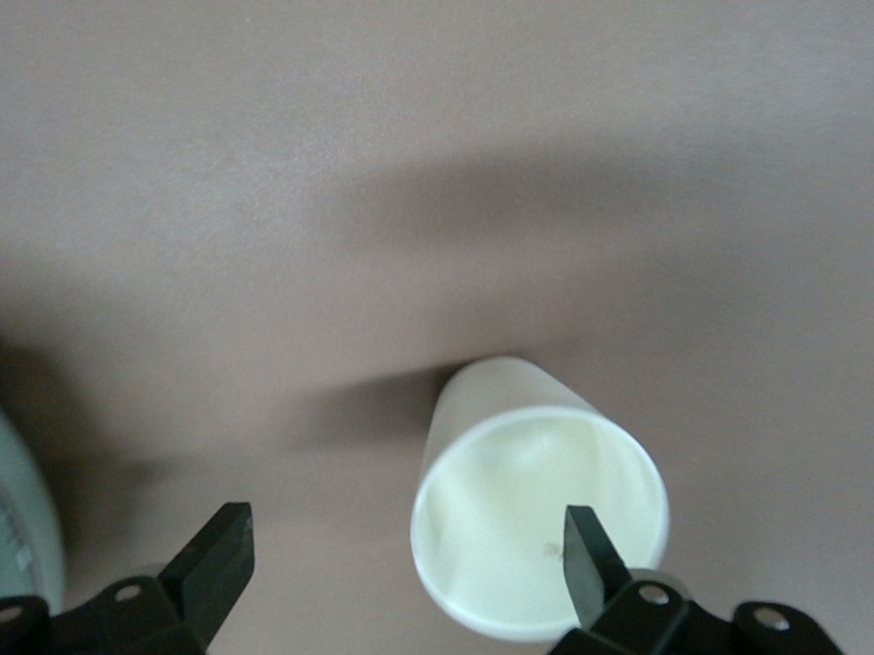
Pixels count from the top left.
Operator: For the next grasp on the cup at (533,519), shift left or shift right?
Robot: right
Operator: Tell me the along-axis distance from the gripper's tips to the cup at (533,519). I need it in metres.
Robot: 0.040 m
